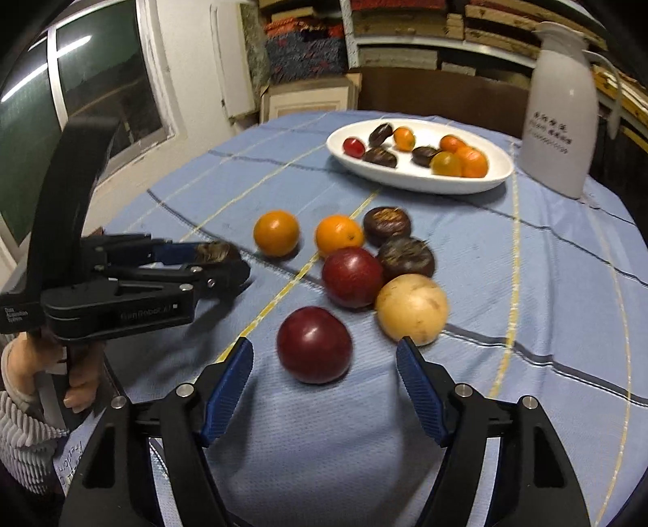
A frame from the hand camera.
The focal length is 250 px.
Prompt: Depth-wise, how much farther is the spot at (222, 144) than the spot at (273, 161)? A rough figure will do. Don't use digits.
Response: thirteen centimetres

Prompt: Depth estimate for the yellow fruit at (412, 308), please. A rough figure will do. Don't use digits.
Response: twelve centimetres

Prompt: The dark red fruit at (314, 345) is how far from the camera? A rough figure will do. Don't use digits.
Response: eleven centimetres

Prompt: Is the spot at (173, 227) in front of the spot at (273, 442), as seen from the camera? Reply YES or NO.
Response: NO

Prompt: In the actual world, the yellow fruit at (412, 308) is how far from the spot at (173, 227)? A rough figure will do. Don't use digits.
Response: twenty-nine centimetres

Prompt: Distance of the spot at (165, 91) from the lens? A rough figure will do. Don't use digits.
Response: eighty-two centimetres

Prompt: The spot at (210, 116) — depth? A rough figure will do. Don't use digits.
Response: one hundred nine centimetres

Prompt: Measure the straight-line distance from the dark red fruit at (314, 345) to the spot at (165, 91). A rough figure will do. Don't use digits.
Response: one hundred forty-eight centimetres

